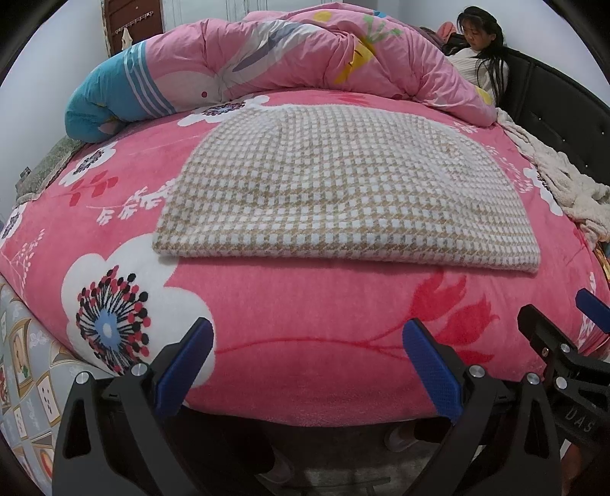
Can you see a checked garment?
yes
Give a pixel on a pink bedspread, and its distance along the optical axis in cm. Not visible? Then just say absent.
305,305, 20 centimeters
